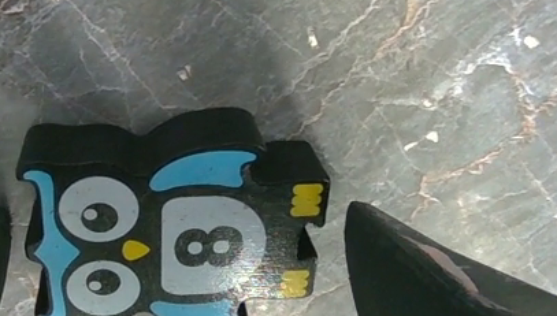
> The owl toy at (174, 240) is less than 69 mm from camera, true? Format: JSON
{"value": false}
> How far is point (93, 93) from where the picture was taken in millimetres? Format: JSON
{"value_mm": 131}
> Report the depth value at point (175, 122). Use millimetres. Format: JSON
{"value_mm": 137}
> depth of point (340, 36)
Use millimetres. Format: JSON
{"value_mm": 138}
> Can you see whether point (327, 152) or point (41, 21) is farther from the camera? Format: JSON
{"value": "point (327, 152)"}
